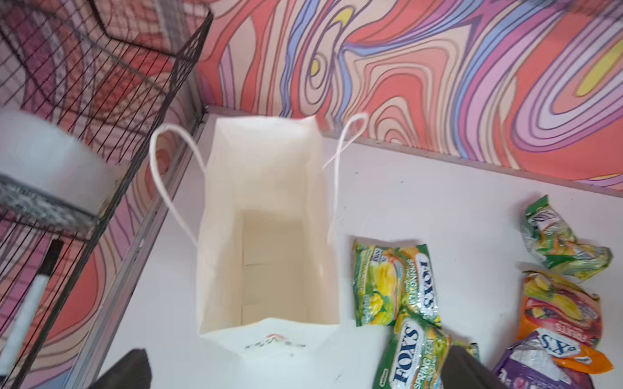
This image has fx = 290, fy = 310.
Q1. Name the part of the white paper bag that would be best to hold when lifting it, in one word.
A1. Handles

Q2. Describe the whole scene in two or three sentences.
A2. An open white paper bag stands on a white surface, with several small, colorful packets lying to its right. A black wire rack on the left holds a white roll, and a marker is near it. Behind everything is a backdrop with swirling pink, orange, blue and purple patterns.

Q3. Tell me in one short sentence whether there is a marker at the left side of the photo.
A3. Yes, there is a marker at the left, by the black wire basket.

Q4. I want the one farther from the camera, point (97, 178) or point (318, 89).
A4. point (318, 89)

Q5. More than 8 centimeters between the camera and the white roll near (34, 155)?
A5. yep

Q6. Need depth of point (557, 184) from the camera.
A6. 69.7 centimeters

